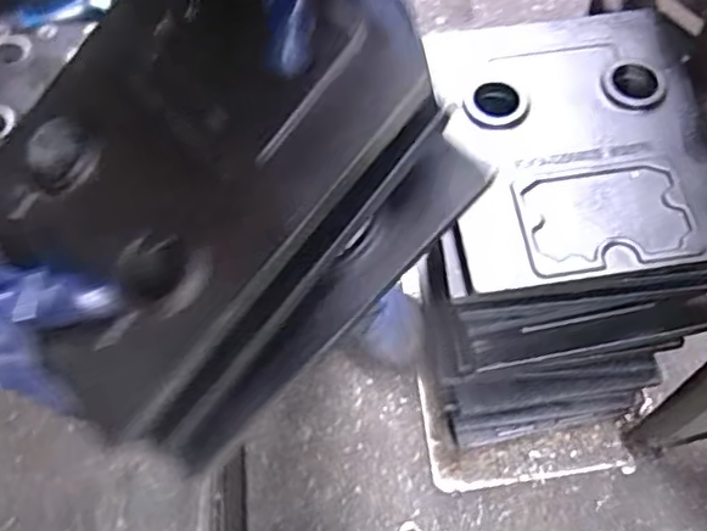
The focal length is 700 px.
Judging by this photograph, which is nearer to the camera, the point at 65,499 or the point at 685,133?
the point at 685,133

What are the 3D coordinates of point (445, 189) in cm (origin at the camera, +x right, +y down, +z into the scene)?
(5.3, -4.3, 39.6)

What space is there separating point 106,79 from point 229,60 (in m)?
0.095

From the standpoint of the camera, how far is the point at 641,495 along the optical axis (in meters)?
0.776

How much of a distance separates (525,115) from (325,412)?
47.7 cm

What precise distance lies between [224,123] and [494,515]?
0.600 meters

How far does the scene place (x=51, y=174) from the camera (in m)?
0.431

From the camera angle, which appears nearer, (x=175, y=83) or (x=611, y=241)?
(x=175, y=83)

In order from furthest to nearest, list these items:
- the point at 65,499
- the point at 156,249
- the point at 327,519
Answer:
the point at 327,519
the point at 65,499
the point at 156,249

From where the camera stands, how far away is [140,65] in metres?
0.430

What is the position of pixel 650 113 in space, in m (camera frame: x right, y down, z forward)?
(0.235, -0.119, 0.538)

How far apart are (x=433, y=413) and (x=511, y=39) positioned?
17.76 inches

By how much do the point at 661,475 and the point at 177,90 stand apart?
68.5 centimetres

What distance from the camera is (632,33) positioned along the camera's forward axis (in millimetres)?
569

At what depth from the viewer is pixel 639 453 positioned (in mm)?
796

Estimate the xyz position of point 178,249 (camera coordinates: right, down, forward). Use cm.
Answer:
(-8.9, -0.8, 37.1)

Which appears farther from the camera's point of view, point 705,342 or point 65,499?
point 705,342

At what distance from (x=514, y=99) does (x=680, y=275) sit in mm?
187

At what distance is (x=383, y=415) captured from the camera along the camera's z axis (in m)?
0.870

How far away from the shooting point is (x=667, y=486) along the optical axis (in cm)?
77.7

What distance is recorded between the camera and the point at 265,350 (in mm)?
397

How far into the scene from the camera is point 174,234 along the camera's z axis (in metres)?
0.372

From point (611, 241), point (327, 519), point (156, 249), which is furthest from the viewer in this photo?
point (327, 519)
